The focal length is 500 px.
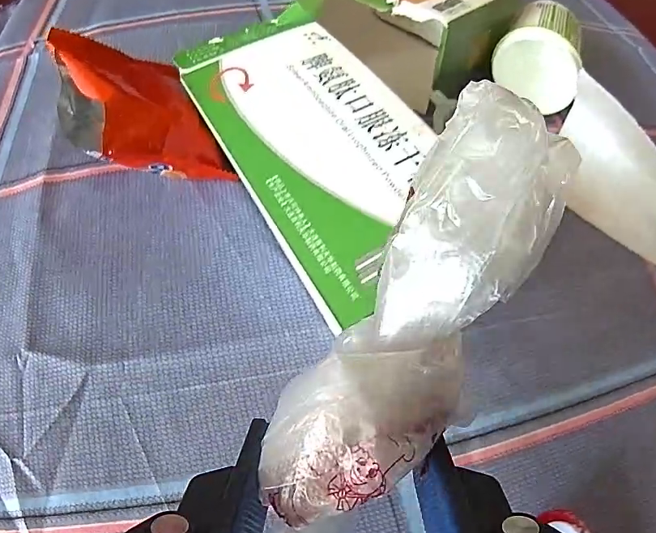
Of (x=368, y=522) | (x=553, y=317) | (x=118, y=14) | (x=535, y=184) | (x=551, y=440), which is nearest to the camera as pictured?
(x=535, y=184)

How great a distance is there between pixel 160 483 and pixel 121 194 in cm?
13.4

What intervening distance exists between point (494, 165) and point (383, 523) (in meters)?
0.120

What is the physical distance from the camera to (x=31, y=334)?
0.175 meters

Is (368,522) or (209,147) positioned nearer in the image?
(368,522)

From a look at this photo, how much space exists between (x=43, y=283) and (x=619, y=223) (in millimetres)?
287

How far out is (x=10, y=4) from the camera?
414mm

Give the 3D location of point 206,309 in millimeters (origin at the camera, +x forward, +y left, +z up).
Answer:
(188, 47, -16)

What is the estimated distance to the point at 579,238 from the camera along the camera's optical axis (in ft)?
0.753

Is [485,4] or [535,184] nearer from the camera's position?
[535,184]

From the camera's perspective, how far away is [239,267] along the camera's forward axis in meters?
0.201

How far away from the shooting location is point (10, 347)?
0.170 m

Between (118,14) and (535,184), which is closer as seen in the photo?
(535,184)

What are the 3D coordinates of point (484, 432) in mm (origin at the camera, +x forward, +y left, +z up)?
(171, -58, -61)

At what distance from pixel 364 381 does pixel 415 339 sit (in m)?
0.014

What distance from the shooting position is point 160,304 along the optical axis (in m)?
0.188

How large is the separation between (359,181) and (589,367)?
12.5 centimetres

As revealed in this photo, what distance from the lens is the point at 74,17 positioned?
317 mm

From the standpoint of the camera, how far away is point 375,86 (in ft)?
0.657

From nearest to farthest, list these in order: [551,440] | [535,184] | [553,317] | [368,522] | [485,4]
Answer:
[535,184] < [368,522] < [551,440] < [553,317] < [485,4]

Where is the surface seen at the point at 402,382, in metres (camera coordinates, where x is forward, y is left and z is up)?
(0.098, -0.015, -0.023)

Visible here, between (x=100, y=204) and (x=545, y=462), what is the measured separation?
8.66 inches

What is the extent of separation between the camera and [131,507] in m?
0.144
